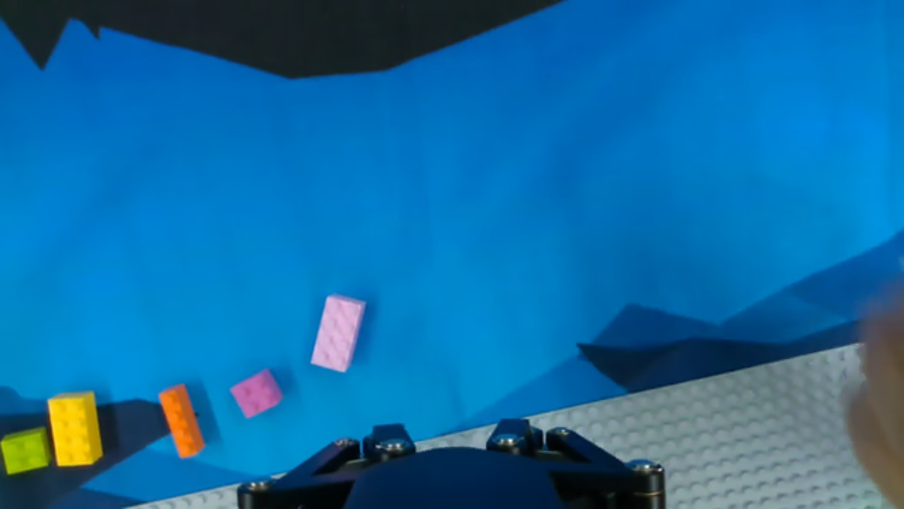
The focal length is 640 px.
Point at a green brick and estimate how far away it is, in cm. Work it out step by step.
Pixel: (26, 444)
Endpoints: (21, 431), (30, 469)
Span in pixels = sqrt((30 - 21)^2 + (469 - 431)^2) = 39 px
Real span: about 1.8 cm
Distance = focal length * real span / span in pixels = 640 * 1.8 / 39 = 29.5 cm
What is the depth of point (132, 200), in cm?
29.2
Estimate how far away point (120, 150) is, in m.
0.289
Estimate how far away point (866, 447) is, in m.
0.303
